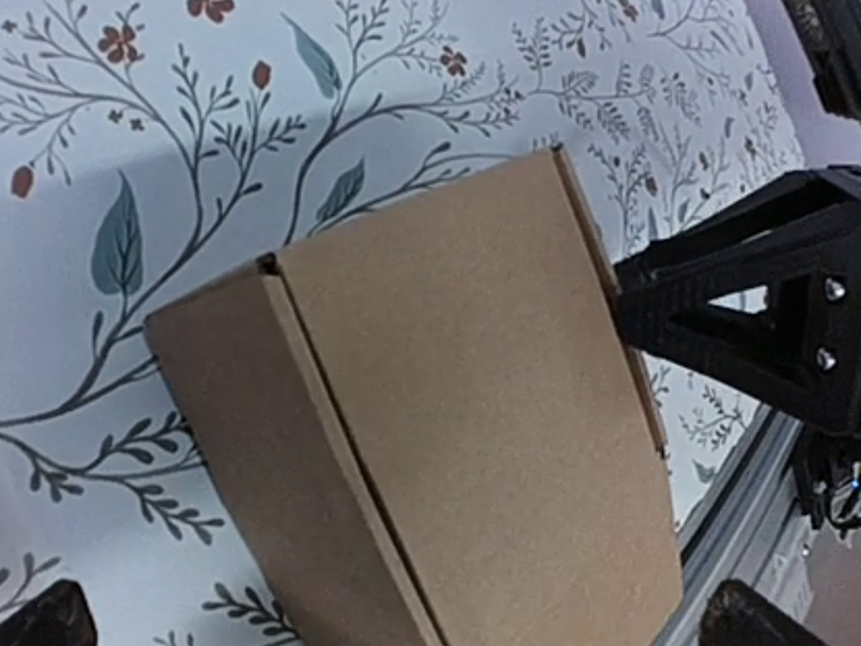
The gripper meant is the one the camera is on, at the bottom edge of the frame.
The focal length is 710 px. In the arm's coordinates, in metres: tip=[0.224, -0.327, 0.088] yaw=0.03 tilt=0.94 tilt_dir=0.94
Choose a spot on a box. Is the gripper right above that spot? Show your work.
Box: pixel (413, 395)
Spot straight below the gripper: (158, 552)
Offset right in the image: about 0.030 m
Offset up in the image: about 0.039 m
Image right, in the arm's axes = (cos(yaw), sin(yaw)) = (cos(0.03), sin(0.03)) = (1.000, 0.030)
Image up, in the arm's axes = (-sin(yaw), cos(yaw)) = (-0.030, 1.000)
Move = offset right * image right + offset up * image up = 0.030 * (1.000, 0.030) + 0.039 * (-0.030, 1.000) = (0.029, 0.040) m
New position = tip + move = (0.224, -0.327) + (0.029, 0.040) = (0.253, -0.287) m
Distance to move = sqrt(0.029^2 + 0.040^2) = 0.049 m
Lined up (within 0.02 m)? 0.049 >= 0.02, so no
